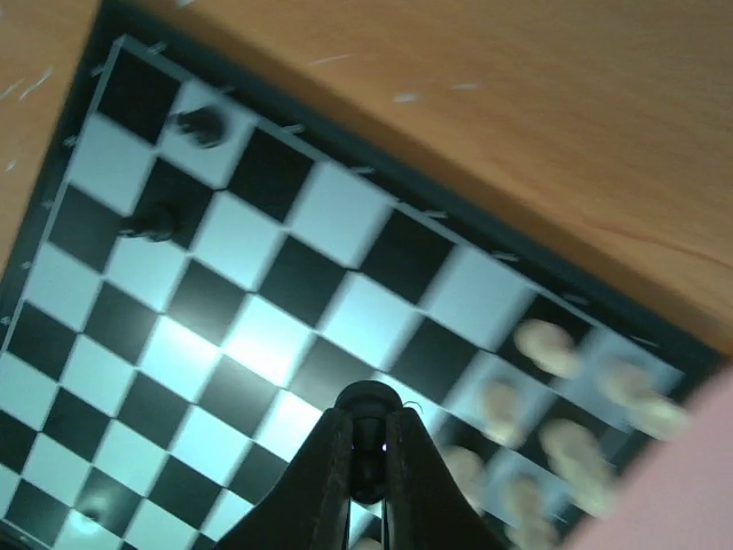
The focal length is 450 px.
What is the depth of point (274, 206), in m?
0.183
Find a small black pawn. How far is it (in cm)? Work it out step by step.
Pixel: (204, 125)
Endpoints: (195, 110), (204, 147)
Apparent size = √((204 − 195)² + (147 − 110)²) = 38 px
Real size ≈ 1.4 cm
Distance from the camera = focal length × real size / apparent size = 450 × 1.4 / 38 = 16.6 cm
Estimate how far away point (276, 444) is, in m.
0.206
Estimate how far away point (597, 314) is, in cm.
17.5
